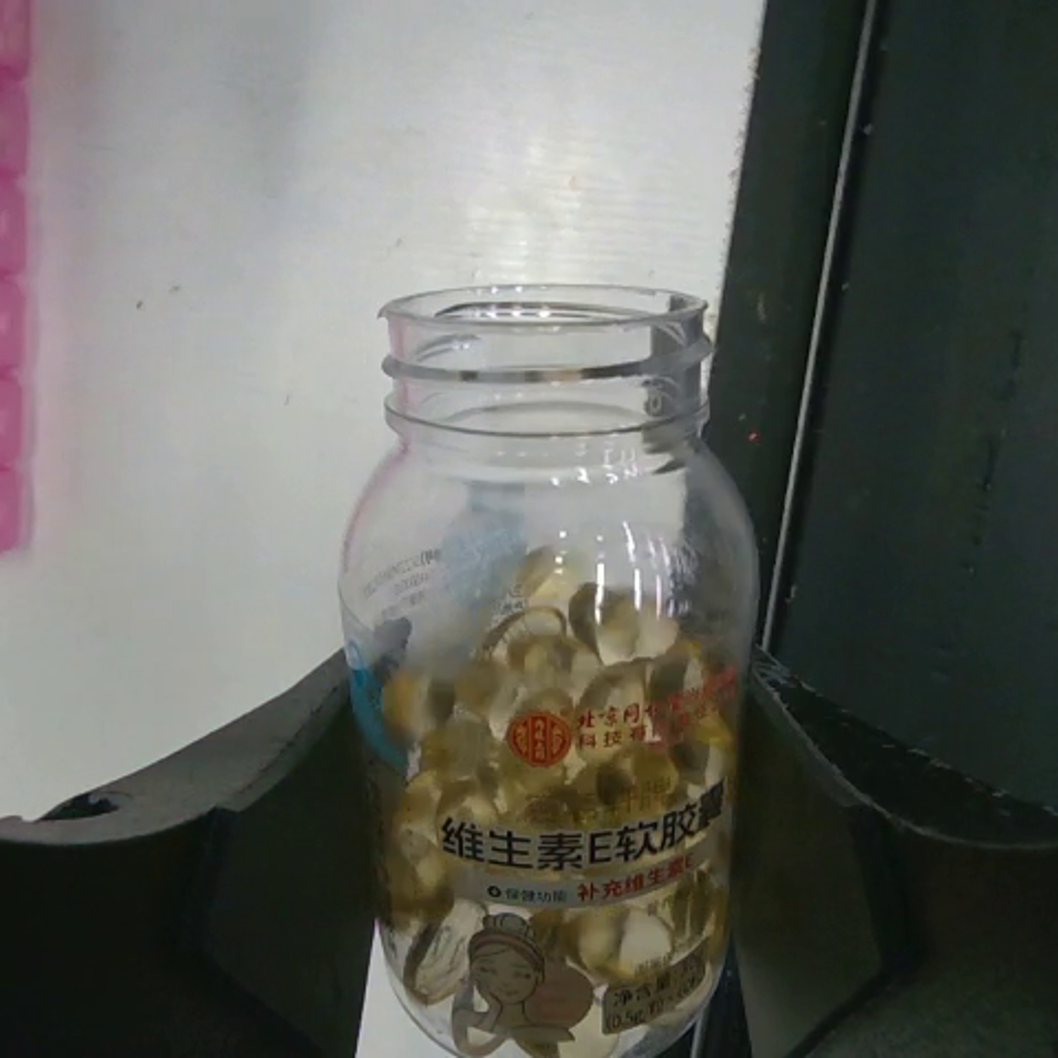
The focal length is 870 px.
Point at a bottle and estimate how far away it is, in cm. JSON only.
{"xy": [547, 567], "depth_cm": 9.1}
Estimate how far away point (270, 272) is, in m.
0.269
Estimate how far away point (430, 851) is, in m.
0.098
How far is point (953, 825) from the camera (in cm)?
6.7
